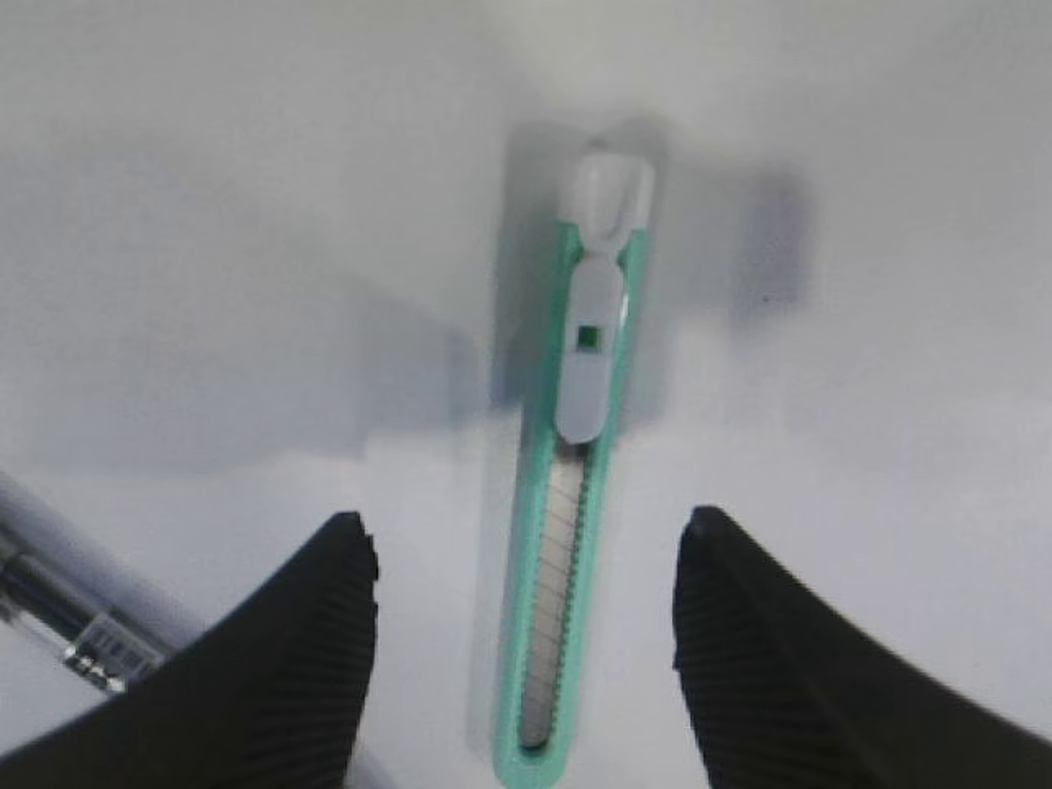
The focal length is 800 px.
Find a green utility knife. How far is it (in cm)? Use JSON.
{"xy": [609, 196], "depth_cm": 13.4}
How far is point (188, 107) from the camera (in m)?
0.135
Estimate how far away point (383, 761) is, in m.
0.169
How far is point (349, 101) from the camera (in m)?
0.136
